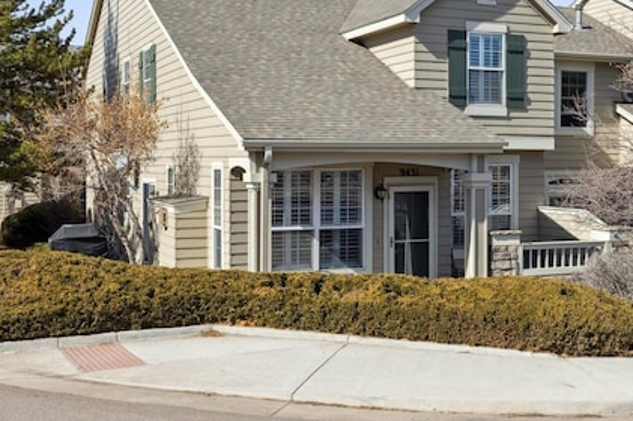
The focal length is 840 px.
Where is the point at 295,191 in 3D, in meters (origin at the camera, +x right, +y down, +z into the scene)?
(-0.39, -0.35, 15.68)

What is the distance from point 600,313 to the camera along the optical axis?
1140cm

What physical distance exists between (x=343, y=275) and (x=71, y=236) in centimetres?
930

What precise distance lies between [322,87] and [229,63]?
1.95 meters

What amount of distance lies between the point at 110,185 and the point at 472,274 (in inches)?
347

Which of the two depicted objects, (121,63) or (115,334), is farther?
(121,63)

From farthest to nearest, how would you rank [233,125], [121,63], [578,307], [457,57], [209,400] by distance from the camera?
[121,63]
[457,57]
[233,125]
[578,307]
[209,400]

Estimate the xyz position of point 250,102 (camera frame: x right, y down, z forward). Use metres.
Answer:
(-1.20, -1.96, 15.27)

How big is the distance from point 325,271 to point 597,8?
15.1 m

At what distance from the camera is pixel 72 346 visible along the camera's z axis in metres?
11.8

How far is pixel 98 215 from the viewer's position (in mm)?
23733

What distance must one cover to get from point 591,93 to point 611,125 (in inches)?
39.7

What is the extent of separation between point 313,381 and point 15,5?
1516 centimetres

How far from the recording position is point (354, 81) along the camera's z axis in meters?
17.6

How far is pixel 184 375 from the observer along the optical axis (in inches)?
404

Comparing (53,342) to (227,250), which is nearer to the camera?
(53,342)

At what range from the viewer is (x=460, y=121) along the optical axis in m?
16.4

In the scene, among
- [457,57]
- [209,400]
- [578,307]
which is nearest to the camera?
[209,400]

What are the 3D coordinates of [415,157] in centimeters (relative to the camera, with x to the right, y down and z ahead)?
(183, -99, 1533)

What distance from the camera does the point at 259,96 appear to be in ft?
51.3

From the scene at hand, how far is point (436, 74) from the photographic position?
17859 mm

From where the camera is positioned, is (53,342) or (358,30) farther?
(358,30)

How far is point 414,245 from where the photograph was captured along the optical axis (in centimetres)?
1699
